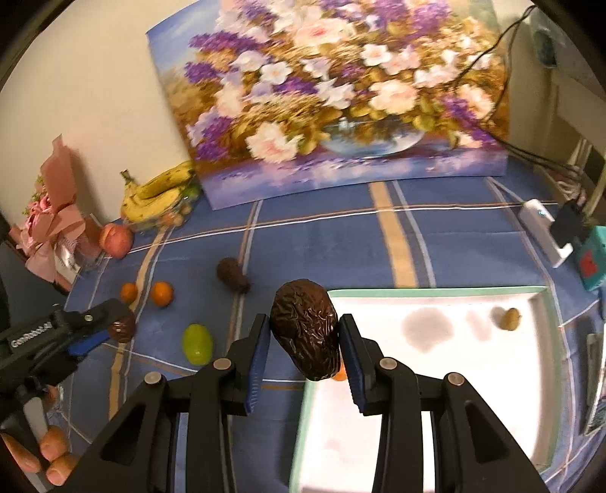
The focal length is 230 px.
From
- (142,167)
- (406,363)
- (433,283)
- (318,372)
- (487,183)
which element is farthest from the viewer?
(142,167)

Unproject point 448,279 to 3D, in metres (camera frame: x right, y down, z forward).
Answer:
(0.173, 0.022, 0.235)

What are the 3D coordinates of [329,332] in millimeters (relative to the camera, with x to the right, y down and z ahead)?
(13, 35, 109)

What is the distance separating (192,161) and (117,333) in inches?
12.58

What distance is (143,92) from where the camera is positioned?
0.950 feet

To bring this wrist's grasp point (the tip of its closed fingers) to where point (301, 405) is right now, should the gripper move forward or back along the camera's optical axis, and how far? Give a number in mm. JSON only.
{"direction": "forward", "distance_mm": 75}

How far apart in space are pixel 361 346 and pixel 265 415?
184 mm

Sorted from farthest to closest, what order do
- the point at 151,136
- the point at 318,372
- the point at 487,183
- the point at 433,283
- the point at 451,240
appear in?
the point at 151,136, the point at 487,183, the point at 451,240, the point at 433,283, the point at 318,372

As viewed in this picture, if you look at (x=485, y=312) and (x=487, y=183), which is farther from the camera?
(x=487, y=183)

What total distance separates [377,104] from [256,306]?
0.333 m

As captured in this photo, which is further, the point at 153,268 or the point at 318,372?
the point at 153,268

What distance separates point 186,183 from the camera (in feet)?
1.335

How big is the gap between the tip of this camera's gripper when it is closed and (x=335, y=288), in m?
0.144

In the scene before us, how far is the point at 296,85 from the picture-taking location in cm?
26.6

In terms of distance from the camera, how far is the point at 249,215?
1.256ft

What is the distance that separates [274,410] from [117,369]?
283mm

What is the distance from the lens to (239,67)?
244 millimetres

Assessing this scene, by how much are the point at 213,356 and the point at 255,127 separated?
1.085 feet

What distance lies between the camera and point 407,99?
26.1 cm

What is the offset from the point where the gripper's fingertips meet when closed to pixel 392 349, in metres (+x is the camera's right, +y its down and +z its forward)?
(0.091, 0.054, 0.085)

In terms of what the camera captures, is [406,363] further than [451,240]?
No

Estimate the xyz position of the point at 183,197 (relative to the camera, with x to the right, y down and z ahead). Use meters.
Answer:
(-0.235, -0.124, 0.406)

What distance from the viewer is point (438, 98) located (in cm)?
24.7

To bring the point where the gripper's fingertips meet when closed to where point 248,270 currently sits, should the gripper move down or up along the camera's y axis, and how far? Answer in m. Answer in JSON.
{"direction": "up", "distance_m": 0.023}

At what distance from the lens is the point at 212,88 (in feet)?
0.874

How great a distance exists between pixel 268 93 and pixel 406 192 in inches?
10.31

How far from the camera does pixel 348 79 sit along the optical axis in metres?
0.253
